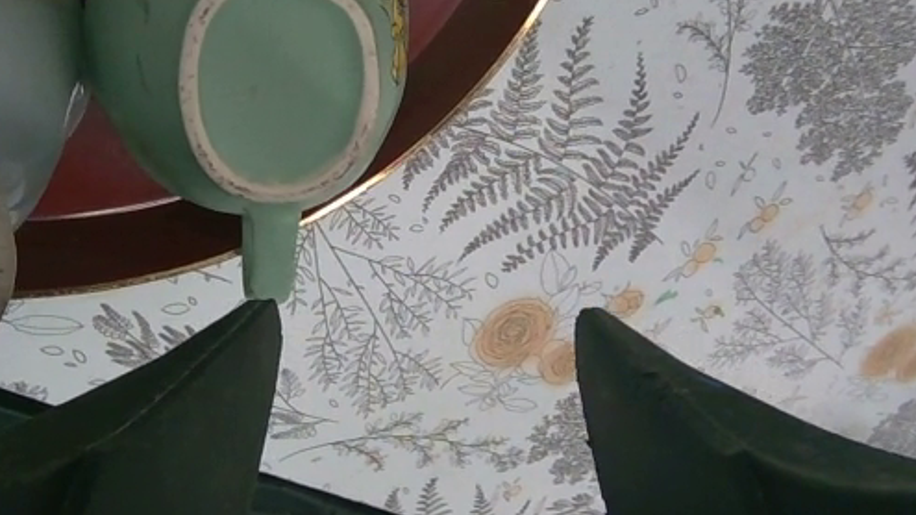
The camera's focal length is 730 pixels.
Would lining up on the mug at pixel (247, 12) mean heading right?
No
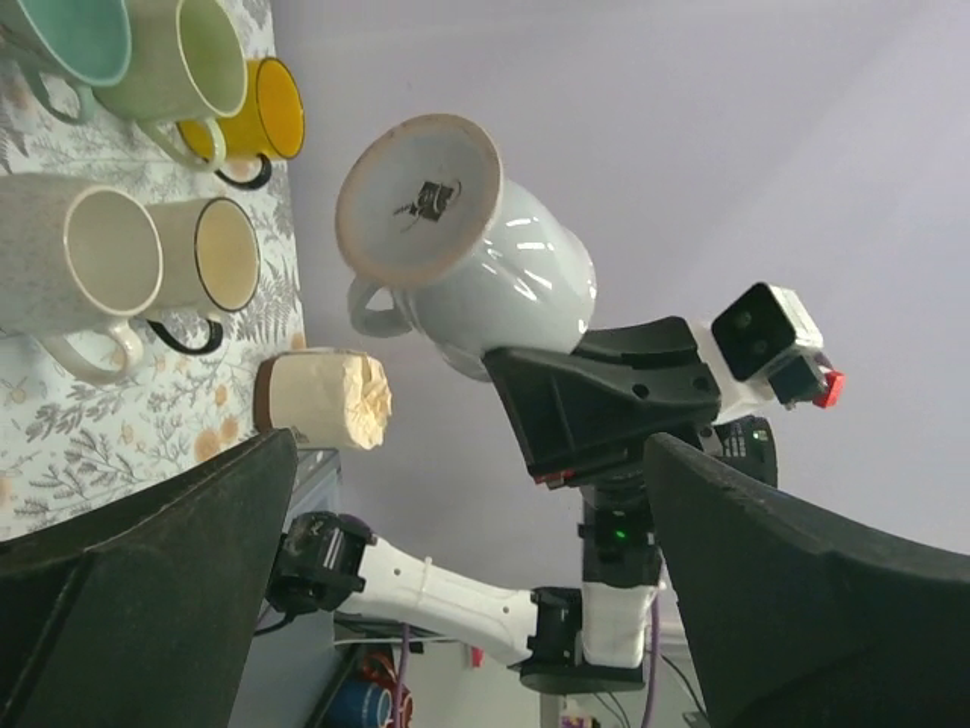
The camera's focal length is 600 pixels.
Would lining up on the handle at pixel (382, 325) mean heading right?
No
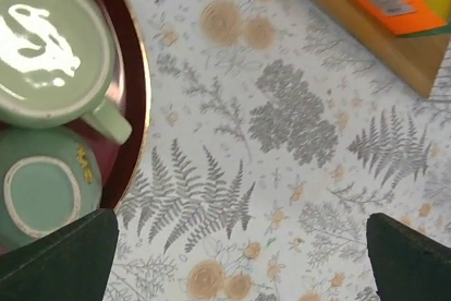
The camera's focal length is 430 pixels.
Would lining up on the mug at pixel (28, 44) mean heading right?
No
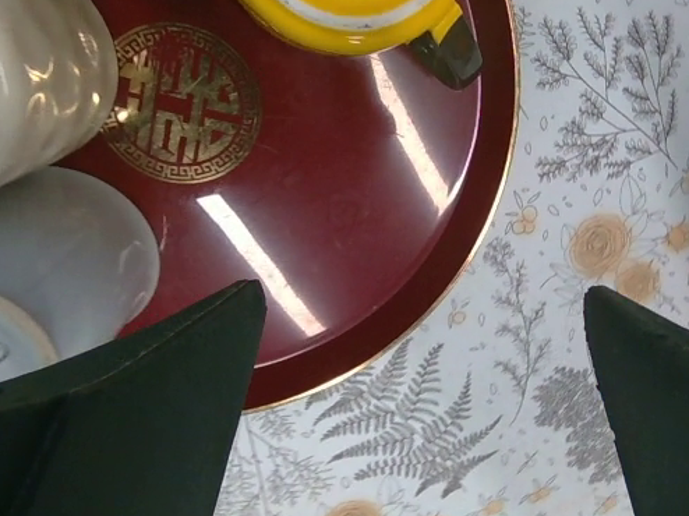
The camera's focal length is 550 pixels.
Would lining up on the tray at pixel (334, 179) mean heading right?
No
